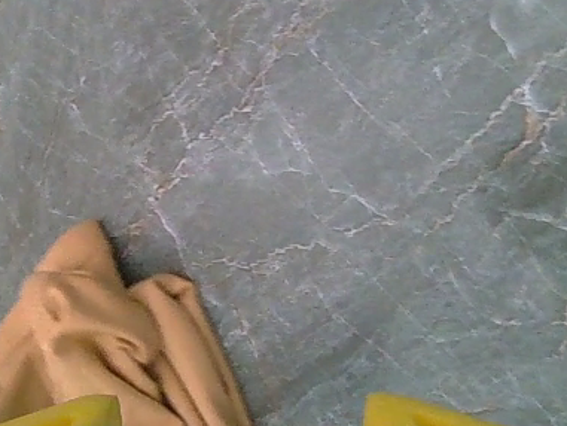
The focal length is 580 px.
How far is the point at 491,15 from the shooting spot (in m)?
0.149

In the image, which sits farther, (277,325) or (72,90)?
(72,90)

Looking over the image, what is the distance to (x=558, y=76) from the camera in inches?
5.66

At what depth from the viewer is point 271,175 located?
19.5 centimetres

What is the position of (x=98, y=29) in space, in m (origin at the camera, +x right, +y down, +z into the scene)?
(-0.073, -0.073, 0.224)

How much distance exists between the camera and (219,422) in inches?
8.37

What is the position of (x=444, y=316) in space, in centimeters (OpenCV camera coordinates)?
(4.6, 3.0, 17.3)

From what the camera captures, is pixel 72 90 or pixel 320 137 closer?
pixel 320 137

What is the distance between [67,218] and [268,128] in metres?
0.121

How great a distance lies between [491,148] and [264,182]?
0.074 m

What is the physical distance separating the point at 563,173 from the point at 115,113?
0.162 metres

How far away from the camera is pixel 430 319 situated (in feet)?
0.576

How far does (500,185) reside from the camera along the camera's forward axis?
157 millimetres

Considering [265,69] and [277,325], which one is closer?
[265,69]

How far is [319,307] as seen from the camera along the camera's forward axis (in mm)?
196

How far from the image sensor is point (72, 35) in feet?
0.764

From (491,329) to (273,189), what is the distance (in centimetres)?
7.9

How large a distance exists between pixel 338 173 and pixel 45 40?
0.149 metres

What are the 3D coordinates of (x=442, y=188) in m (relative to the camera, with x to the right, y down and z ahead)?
(0.044, -0.007, 0.165)

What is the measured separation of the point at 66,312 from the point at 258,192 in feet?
0.283

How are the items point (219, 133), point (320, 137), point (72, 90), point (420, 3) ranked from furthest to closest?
point (72, 90)
point (219, 133)
point (320, 137)
point (420, 3)

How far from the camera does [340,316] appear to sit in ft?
0.632

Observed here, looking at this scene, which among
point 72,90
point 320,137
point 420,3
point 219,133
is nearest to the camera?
point 420,3
